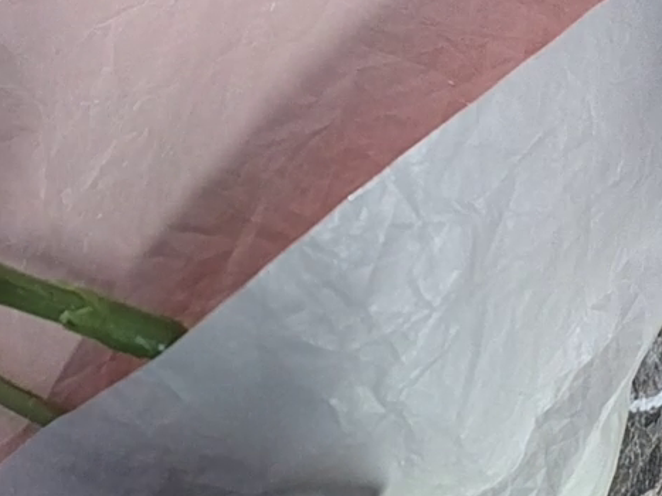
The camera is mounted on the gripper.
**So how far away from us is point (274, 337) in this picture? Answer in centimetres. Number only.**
8.3

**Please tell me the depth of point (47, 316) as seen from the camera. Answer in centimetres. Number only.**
8.2

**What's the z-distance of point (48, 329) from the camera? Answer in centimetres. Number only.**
8.3

